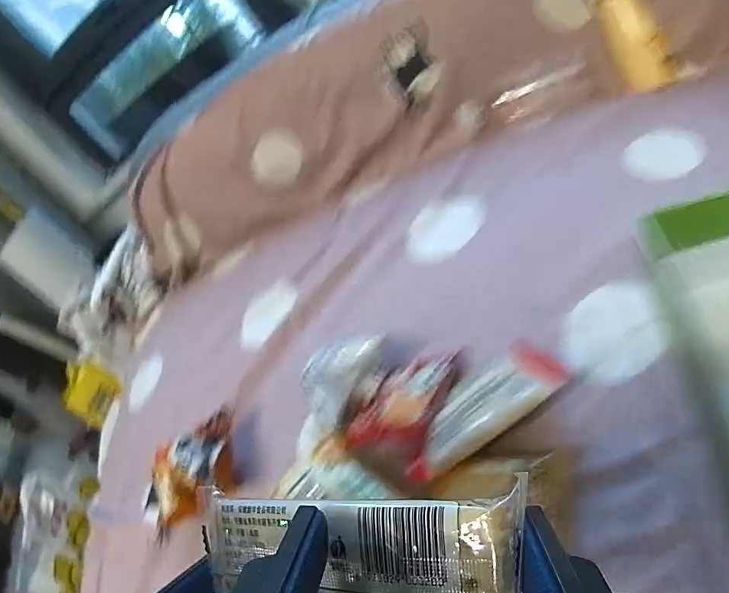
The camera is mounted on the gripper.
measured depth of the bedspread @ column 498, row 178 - 41.6 cm
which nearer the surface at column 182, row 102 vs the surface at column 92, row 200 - The surface at column 182, row 102
